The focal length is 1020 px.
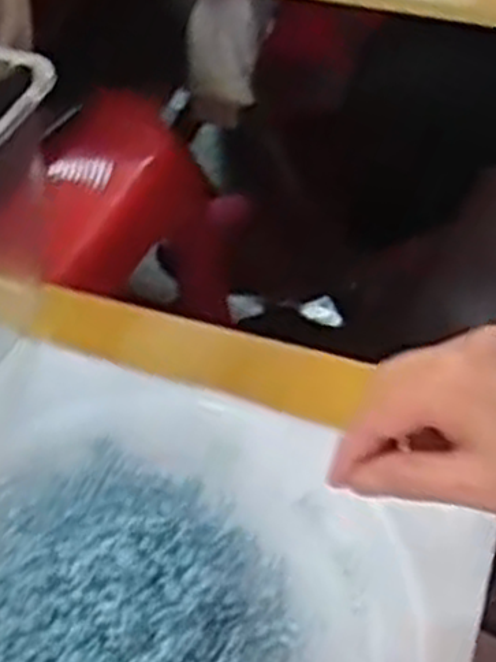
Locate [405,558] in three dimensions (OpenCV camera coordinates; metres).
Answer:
(0.074, 0.108, 0.497)

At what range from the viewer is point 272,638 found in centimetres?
45.8

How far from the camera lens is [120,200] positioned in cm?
76.7

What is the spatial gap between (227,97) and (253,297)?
0.369 metres

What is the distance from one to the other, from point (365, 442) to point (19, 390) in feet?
0.680

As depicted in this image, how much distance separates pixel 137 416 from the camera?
0.542 meters

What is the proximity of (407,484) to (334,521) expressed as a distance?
0.276ft

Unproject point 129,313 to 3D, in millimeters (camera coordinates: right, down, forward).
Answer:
(-71, -10, 605)

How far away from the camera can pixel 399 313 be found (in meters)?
1.341

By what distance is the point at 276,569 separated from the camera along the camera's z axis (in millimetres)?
481

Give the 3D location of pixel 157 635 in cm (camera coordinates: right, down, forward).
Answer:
(-3.8, 12.6, 42.7)

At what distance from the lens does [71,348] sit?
0.586 meters

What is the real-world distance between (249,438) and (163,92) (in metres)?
0.617

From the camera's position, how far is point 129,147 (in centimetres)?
81.7

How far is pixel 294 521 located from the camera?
0.506 meters

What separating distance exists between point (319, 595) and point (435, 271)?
909mm

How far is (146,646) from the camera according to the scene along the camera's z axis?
42.5 centimetres
